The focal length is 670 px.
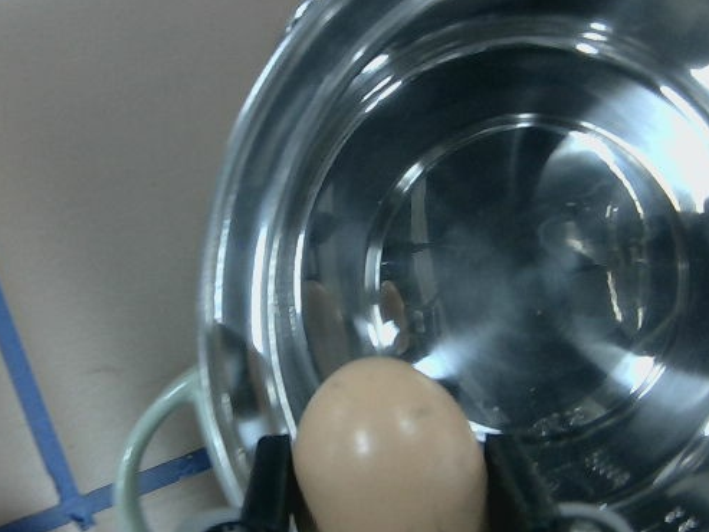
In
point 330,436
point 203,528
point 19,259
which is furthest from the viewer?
point 19,259

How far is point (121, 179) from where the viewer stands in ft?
0.980

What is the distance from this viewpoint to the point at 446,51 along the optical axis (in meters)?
0.239

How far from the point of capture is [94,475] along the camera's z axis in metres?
0.304

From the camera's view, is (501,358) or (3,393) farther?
(3,393)

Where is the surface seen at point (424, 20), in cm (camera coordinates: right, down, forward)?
(2.2, -7.8, 21.0)

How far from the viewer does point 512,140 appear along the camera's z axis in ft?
0.886

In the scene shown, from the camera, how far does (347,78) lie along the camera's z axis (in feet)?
0.655

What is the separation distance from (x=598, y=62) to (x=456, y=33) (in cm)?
6.1

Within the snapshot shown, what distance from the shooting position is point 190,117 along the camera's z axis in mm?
300

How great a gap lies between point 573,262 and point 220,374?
16.2 cm

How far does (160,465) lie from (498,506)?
0.205 m

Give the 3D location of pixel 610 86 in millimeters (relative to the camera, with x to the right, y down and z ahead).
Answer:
(99, -69, 258)

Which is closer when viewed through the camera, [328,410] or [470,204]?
[328,410]

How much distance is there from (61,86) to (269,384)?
190 mm

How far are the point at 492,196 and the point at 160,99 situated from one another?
15.4 centimetres

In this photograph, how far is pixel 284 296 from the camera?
0.203 meters

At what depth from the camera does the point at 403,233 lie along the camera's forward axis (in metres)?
0.269

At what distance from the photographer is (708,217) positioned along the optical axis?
0.888 ft

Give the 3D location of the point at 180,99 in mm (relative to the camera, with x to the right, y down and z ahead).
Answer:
(-79, -76, 299)

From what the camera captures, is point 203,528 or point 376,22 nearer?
point 203,528

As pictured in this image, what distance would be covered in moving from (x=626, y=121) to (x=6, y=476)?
308 millimetres

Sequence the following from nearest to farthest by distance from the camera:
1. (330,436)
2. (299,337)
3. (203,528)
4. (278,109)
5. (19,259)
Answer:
(203,528)
(330,436)
(278,109)
(299,337)
(19,259)
